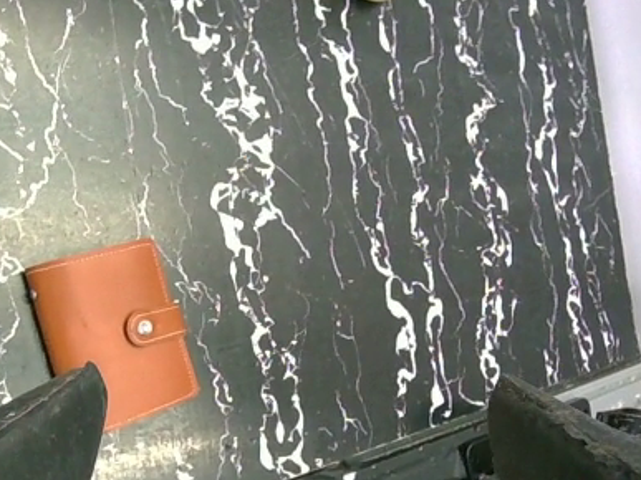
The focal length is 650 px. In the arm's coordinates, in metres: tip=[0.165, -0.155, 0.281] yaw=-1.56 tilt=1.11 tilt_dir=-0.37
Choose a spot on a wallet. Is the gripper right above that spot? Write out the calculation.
Wallet: at (105, 310)
Spot straight below the gripper: (13, 377)
Offset right in the image ≈ 0.044 m
Offset up in the image ≈ 0.040 m
Image right, in the arm's axes = (cos(yaw), sin(yaw)) = (cos(-1.56), sin(-1.56)) = (0.011, -1.000)
Image up, in the arm's axes = (-sin(yaw), cos(yaw)) = (1.000, 0.011)
Move = offset right × image right + offset up × image up = 0.044 × (0.011, -1.000) + 0.040 × (1.000, 0.011) = (0.040, -0.044) m
Goal = tip + move = (0.165, -0.155) + (0.040, -0.044) = (0.205, -0.199) m
Length of the move = √(0.040² + (-0.044)²) = 0.059 m
Lined up (within 0.02 m)? 0.059 ≥ 0.02, so no
